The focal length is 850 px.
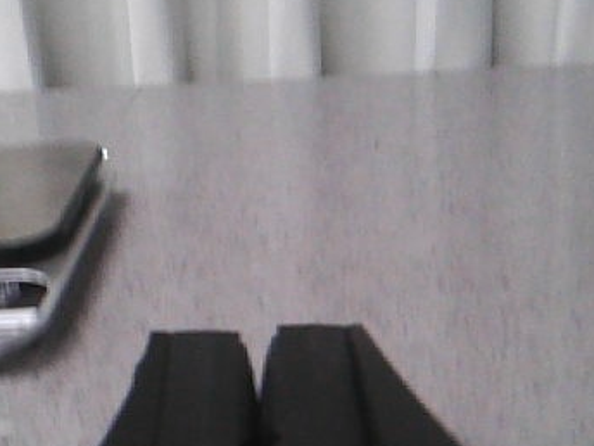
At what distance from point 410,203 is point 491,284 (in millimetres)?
104

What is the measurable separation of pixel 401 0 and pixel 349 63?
0.074 meters

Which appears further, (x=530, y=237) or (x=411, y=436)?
(x=530, y=237)

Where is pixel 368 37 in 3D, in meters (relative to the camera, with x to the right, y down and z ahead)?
(0.068, -0.175, 0.798)

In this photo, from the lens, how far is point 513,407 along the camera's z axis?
32.1 centimetres

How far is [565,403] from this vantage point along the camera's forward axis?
32.2cm

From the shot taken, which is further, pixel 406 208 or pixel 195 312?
pixel 406 208

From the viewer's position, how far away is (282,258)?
437mm

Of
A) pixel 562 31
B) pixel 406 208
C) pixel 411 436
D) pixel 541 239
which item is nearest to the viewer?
pixel 411 436

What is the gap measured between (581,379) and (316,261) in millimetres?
143

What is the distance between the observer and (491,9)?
0.789 meters

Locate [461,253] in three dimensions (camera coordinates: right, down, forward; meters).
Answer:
(0.082, 0.015, 0.437)

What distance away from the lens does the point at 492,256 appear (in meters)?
0.432

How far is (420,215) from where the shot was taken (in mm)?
482

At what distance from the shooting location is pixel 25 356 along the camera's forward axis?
0.358 metres

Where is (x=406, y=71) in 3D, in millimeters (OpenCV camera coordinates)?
(103, -142, 799)

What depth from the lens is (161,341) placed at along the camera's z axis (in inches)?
4.18

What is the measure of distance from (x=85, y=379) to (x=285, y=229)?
0.162 metres

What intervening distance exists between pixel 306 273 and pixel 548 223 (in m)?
0.139

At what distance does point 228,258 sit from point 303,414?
0.346 m

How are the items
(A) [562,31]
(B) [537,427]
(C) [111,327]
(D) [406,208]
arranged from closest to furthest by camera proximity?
1. (B) [537,427]
2. (C) [111,327]
3. (D) [406,208]
4. (A) [562,31]

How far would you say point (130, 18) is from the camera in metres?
0.771
